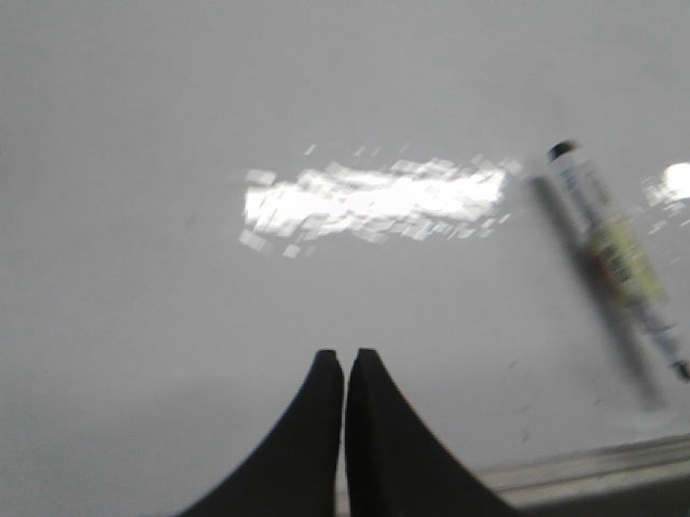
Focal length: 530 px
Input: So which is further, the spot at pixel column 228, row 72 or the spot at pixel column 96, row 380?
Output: spot at pixel column 228, row 72
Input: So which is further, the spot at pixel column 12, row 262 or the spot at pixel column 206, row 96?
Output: spot at pixel column 206, row 96
